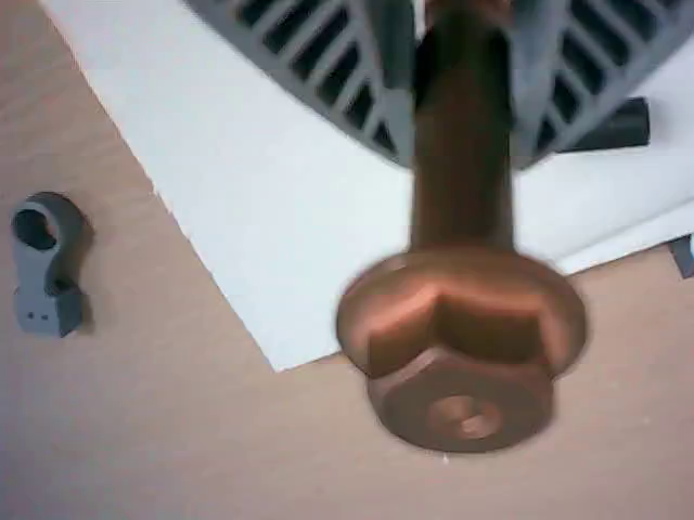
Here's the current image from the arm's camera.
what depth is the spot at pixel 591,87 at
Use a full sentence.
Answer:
From the lens, the spot at pixel 591,87 is about 6.9 cm away.
